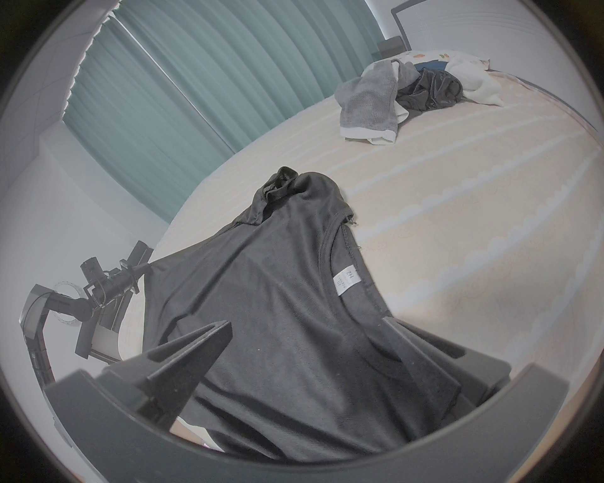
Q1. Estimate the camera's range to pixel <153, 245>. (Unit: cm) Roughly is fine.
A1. 183 centimetres

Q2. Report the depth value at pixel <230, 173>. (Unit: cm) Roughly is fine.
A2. 73 centimetres

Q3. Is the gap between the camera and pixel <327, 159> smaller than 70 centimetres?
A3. Yes

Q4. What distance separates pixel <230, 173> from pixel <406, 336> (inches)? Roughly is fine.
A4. 34 inches

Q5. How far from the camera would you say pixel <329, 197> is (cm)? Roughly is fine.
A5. 21 centimetres

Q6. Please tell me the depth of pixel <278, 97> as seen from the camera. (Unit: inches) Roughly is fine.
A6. 43 inches

